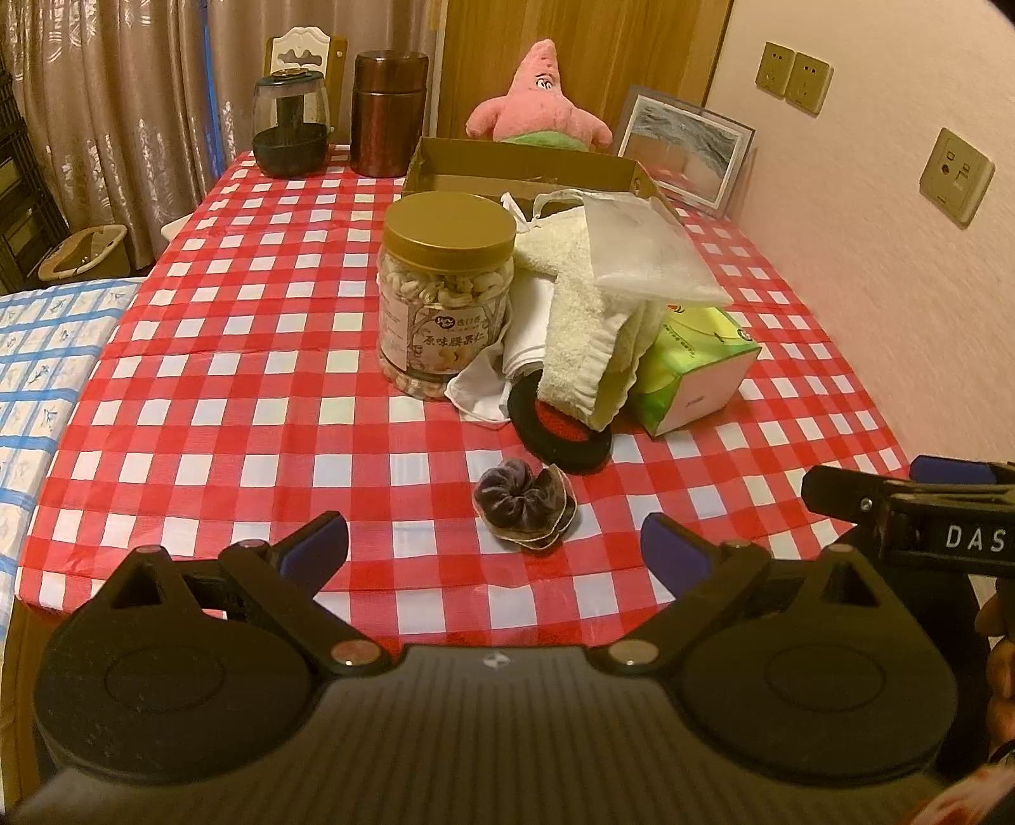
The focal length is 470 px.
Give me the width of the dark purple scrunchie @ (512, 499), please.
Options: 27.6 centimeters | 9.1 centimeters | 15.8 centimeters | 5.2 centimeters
5.2 centimeters
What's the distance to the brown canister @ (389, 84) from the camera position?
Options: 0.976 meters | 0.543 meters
0.543 meters
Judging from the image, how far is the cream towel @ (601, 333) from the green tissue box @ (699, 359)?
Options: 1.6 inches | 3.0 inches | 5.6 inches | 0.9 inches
3.0 inches
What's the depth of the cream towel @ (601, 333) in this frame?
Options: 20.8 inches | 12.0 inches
12.0 inches
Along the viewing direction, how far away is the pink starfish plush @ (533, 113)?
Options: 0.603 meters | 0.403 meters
0.603 meters
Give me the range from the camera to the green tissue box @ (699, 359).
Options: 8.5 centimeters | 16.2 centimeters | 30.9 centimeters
30.9 centimeters
